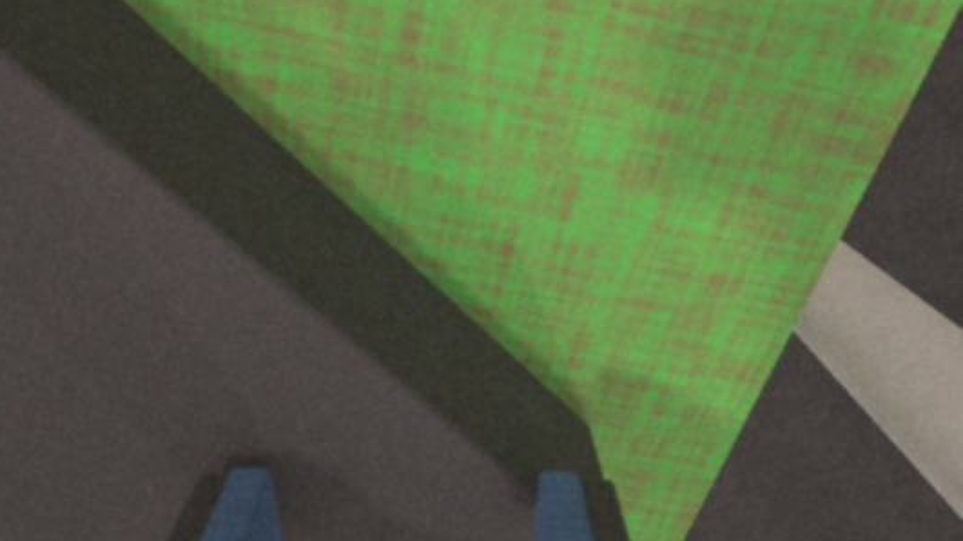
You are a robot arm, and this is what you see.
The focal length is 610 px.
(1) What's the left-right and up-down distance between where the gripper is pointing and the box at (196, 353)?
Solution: 39 millimeters to the left, 34 millimeters up
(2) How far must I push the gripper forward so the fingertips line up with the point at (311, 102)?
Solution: 57 millimeters
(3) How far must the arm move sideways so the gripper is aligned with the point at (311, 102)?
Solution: 25 millimeters to the left
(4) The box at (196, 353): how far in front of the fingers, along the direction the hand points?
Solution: 7 millimeters
